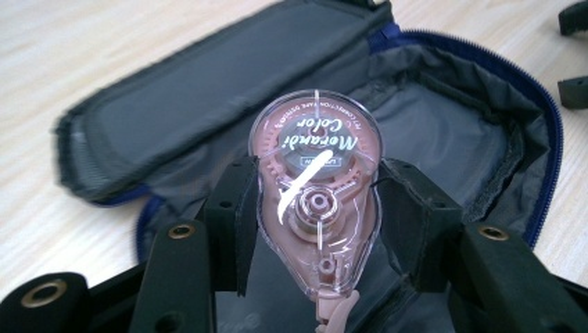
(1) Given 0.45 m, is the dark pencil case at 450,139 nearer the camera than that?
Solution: Yes
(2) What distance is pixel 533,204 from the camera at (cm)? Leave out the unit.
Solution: 13.6
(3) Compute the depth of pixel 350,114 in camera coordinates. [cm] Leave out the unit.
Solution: 11.6
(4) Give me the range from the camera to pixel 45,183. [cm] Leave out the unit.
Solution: 18.5
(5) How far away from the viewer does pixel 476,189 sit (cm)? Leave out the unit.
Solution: 16.8
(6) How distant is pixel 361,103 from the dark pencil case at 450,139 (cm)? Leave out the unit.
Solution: 5.9
